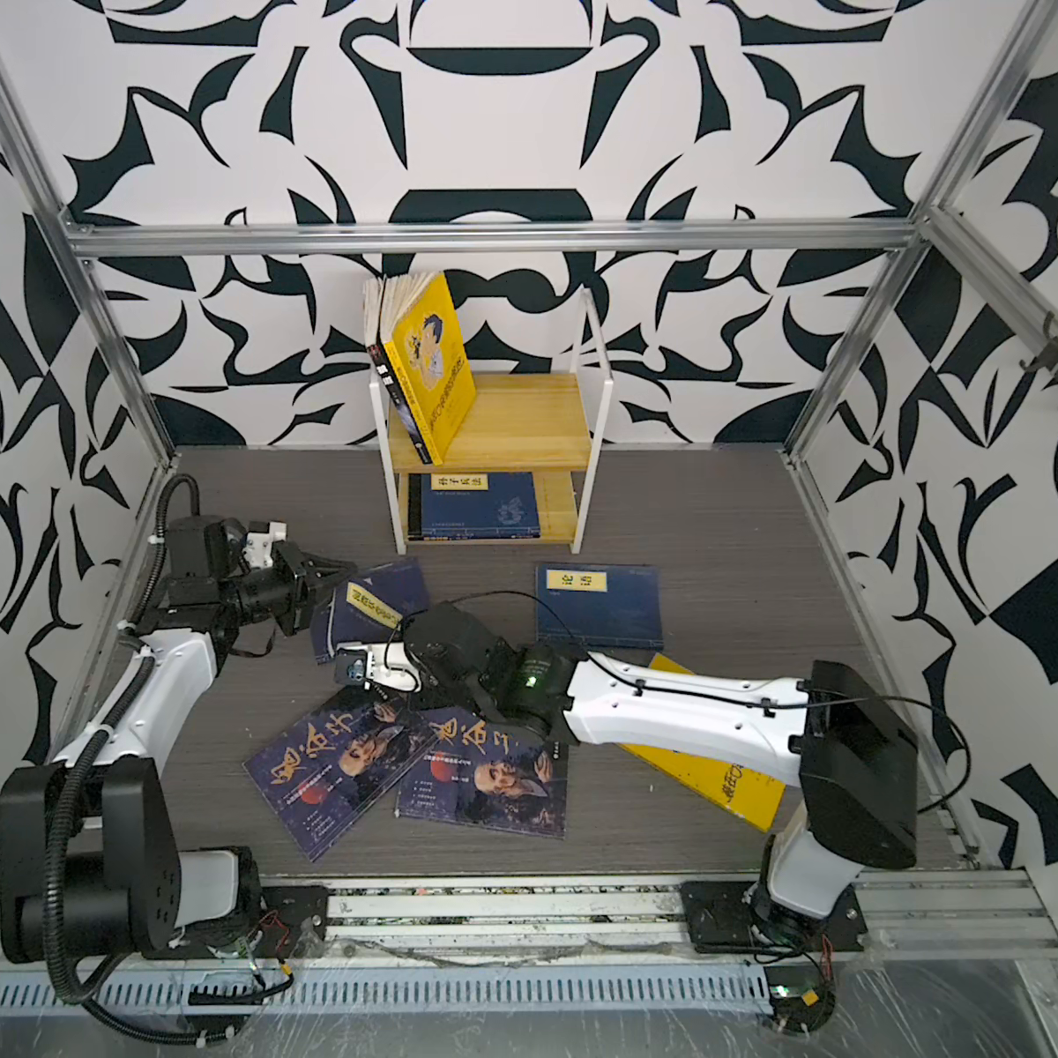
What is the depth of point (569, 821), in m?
0.820
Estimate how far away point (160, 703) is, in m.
0.518
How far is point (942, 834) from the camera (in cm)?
82.6
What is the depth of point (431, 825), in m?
0.821
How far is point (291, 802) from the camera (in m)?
0.824
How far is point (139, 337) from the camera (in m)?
1.102
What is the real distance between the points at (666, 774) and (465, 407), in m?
0.570
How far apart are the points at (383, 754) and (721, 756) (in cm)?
47.4
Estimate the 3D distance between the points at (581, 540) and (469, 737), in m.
0.361
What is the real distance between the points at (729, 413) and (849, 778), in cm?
92.8
